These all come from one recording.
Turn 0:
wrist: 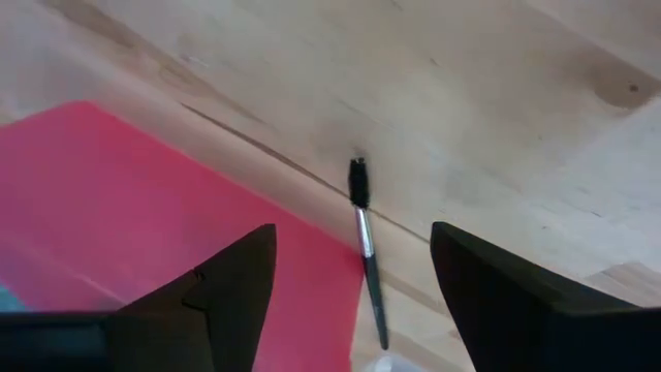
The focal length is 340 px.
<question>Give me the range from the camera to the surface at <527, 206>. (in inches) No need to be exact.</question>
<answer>approximately 4 inches</answer>
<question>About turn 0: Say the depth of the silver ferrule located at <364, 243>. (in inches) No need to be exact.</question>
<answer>approximately 6 inches</answer>
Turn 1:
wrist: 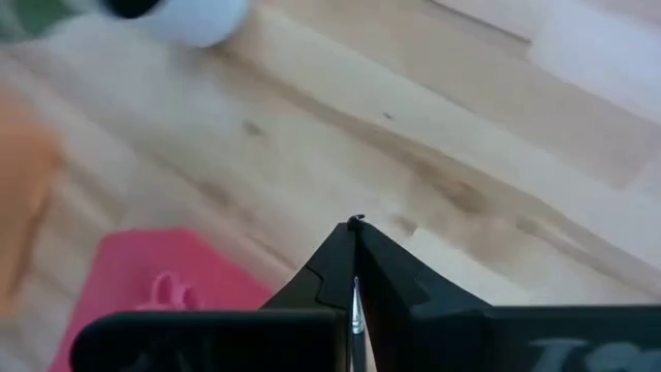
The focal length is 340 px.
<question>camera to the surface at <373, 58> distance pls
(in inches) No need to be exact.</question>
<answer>approximately 10 inches</answer>
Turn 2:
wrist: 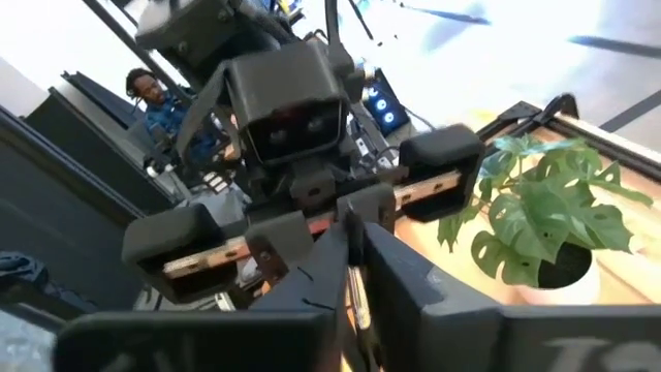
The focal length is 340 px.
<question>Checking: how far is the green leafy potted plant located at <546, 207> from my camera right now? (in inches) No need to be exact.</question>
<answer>approximately 12 inches</answer>
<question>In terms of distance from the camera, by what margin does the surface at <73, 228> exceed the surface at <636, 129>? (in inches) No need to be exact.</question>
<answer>approximately 48 inches</answer>
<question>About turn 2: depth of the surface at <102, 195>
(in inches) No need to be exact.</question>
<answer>approximately 22 inches</answer>
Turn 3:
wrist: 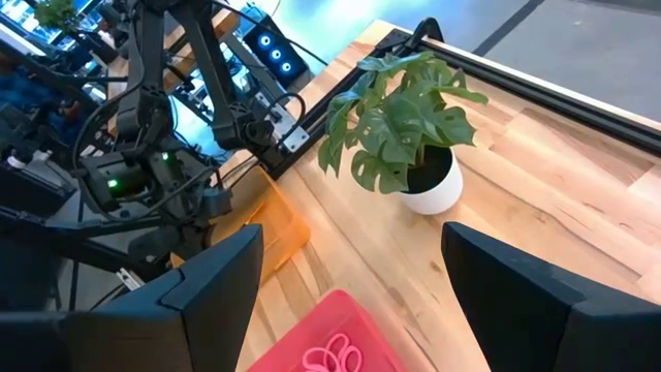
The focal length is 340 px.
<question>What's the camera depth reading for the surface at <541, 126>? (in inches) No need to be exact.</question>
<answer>approximately 19 inches</answer>
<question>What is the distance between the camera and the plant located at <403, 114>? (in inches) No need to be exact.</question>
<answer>approximately 13 inches</answer>
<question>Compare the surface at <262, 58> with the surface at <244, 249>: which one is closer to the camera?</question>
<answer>the surface at <244, 249></answer>
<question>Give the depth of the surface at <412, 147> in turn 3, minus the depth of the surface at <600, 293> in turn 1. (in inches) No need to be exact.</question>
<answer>4 inches</answer>
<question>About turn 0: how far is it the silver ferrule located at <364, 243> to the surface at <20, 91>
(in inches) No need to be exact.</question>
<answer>approximately 8 inches</answer>
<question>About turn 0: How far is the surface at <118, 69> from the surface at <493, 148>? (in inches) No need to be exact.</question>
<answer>approximately 6 inches</answer>
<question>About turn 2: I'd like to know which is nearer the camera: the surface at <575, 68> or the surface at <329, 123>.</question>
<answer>the surface at <329, 123></answer>
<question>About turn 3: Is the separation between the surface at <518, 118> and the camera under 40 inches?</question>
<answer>yes</answer>
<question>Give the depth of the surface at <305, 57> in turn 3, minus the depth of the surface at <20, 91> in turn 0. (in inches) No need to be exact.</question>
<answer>90 inches</answer>
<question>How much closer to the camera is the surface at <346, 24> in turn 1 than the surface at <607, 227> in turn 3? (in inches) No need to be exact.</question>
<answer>5 inches</answer>
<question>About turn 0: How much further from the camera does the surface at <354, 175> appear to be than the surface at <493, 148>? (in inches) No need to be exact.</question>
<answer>approximately 1 inch</answer>
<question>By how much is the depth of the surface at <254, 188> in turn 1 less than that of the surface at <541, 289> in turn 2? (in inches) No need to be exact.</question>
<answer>4 inches</answer>
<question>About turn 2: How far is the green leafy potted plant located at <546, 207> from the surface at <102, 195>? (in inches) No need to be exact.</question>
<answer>approximately 25 inches</answer>
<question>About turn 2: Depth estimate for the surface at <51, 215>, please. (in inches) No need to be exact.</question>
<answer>approximately 99 inches</answer>
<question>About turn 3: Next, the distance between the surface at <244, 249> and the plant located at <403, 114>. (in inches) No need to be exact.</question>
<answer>approximately 11 inches</answer>
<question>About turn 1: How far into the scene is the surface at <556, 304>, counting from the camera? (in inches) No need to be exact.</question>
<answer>approximately 9 inches</answer>
